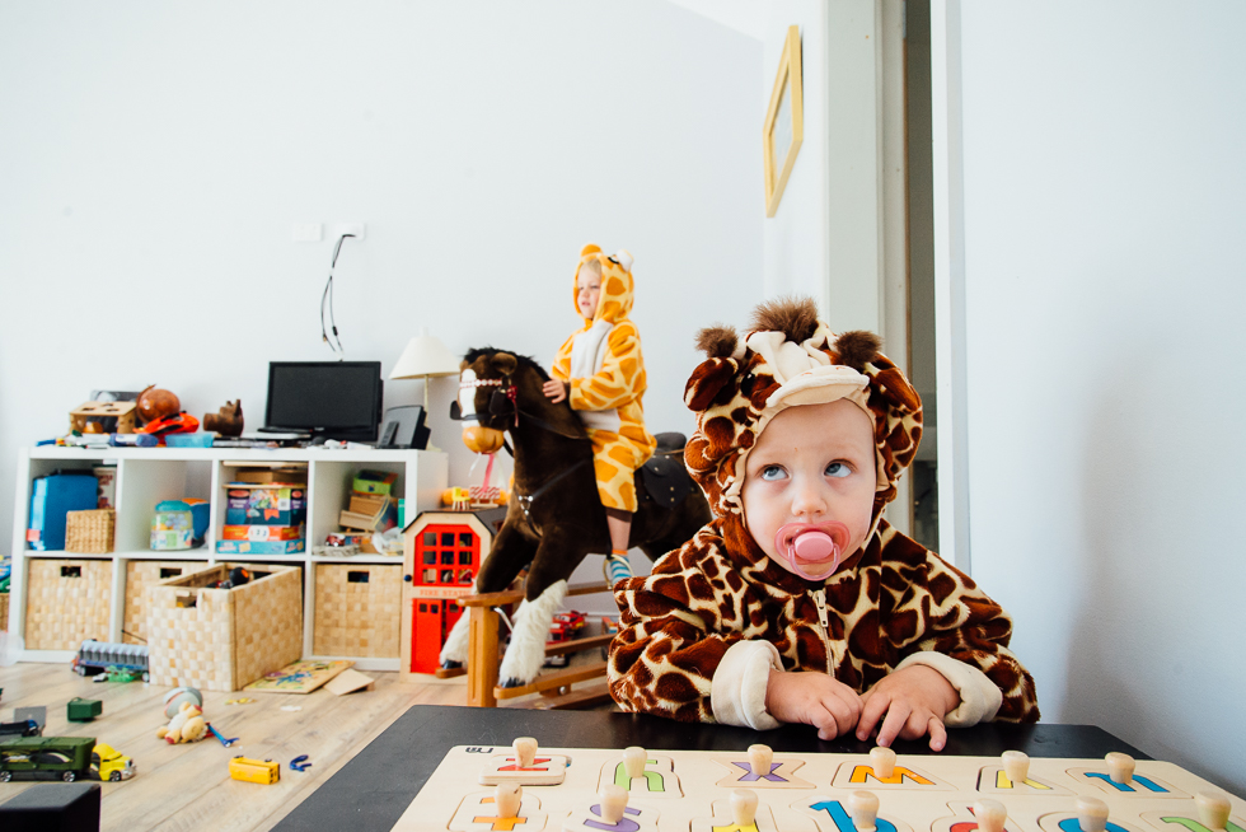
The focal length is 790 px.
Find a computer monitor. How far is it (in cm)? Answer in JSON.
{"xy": [324, 398], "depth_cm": 297.6}
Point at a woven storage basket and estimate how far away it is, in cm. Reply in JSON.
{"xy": [224, 627], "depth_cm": 226.3}
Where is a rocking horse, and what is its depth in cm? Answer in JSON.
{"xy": [552, 500], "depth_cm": 194.5}
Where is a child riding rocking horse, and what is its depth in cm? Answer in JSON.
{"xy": [607, 391], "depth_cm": 198.8}
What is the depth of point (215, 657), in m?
2.274
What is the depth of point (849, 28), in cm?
183.8
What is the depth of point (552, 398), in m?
1.962
